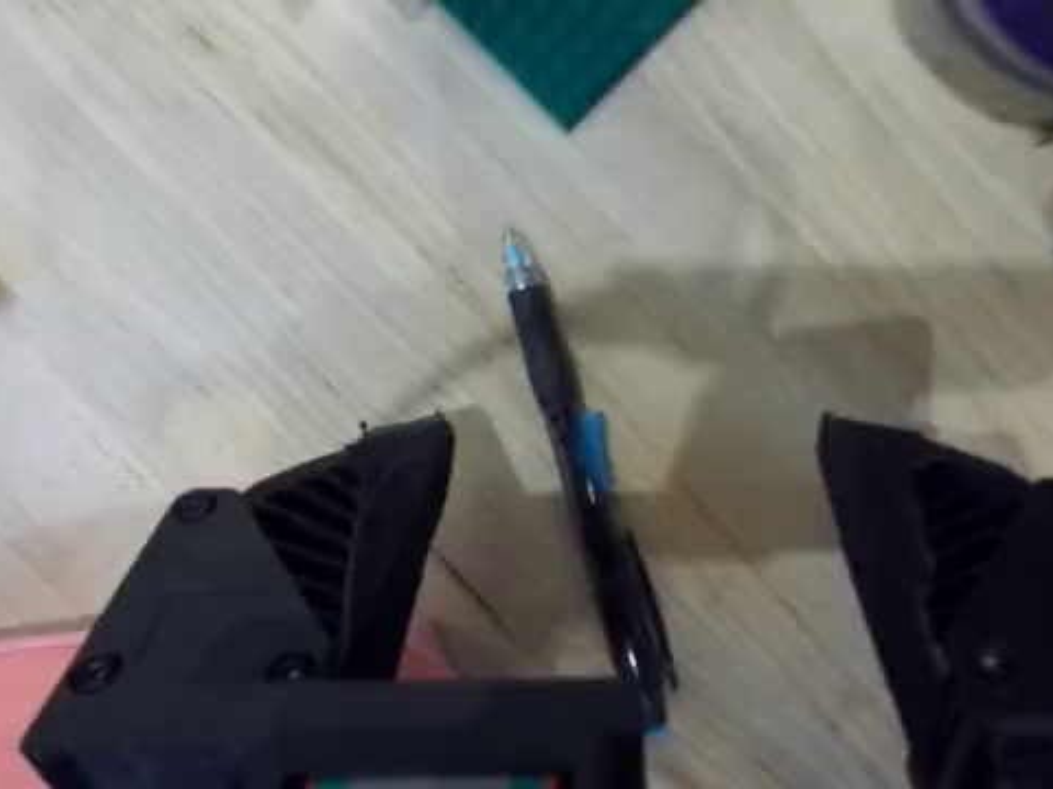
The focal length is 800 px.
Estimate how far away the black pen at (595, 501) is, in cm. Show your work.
Physical span ≈ 14.4 cm
Edges: (516, 230), (662, 726)
Span in the image = √((662 − 516)² + (726 − 230)²) = 517 px
Distance from the camera = focal length × physical span / span in the image = 800 × 14.4 / 517 = 22.3 cm
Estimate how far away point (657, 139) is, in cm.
22.4
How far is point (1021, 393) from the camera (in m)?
0.221
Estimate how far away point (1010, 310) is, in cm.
22.1
